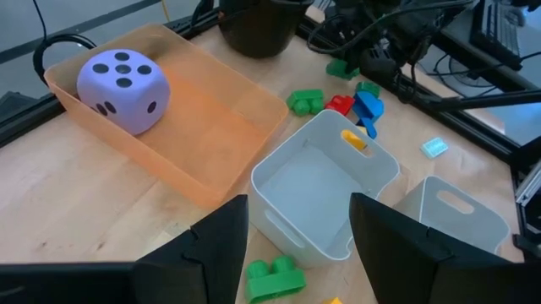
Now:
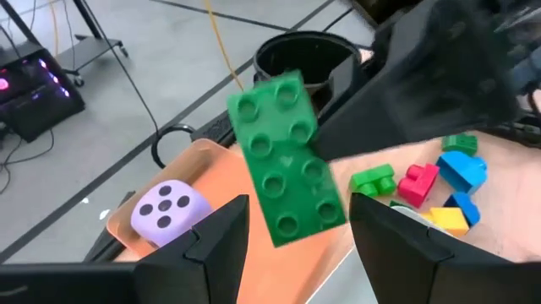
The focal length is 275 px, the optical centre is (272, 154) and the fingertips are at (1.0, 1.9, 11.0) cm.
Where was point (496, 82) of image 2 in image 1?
out of view
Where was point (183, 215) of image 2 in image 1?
[145, 82]
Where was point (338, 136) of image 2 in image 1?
out of view
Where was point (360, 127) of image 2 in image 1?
out of view
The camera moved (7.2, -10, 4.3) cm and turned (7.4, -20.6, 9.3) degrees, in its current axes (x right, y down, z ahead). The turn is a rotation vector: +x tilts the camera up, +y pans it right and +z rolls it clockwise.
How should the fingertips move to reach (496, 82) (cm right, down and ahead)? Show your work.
Match in image 1: out of view, so can't triangulate
Depth ≈ 10.6 cm
Right of the camera ≈ 8.8 cm
Down from the camera ≈ -2.8 cm
Offset = (right, down, depth) - fingertips = (8.8, -2.8, 10.6) - (1.0, 1.9, 11.0) = (7.8, -4.7, -0.4) cm
Between the fingers? no
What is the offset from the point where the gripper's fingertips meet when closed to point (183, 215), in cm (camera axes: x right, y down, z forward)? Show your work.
Match in image 1: (145, 82)
Lens distortion: small
Corrected for the turn = (145, 82) rotated by (-7.4, 20.6, -9.3) degrees = (247, 135)
Shift in y = 135 - 215 = -80 px
Pixels from centre = 135 - 154 = -19 px
Depth = (focal length * move down - pixels from centre * move ahead) / shift = (275 * (-10) - (-19) * 4.3) / (-80) = (-2750 - (-81.7)) / (-80) = -2668.3 / (-80) = 33.4 cm
Right of the camera = (x - centre x) * depth / focal length = (183 - 272) * 33.4 / 275 = -10.8 cm
Down from the camera = (y - centre y) * depth / focal length = (215 - 154) * 33.4 / 275 = 7.4 cm
Offset = (right, down, depth) - fingertips = (-10.8, 7.4, 33.4) - (1.0, 1.9, 11.0) = (-11.8, 5.5, 22.4) cm
Between the fingers? no
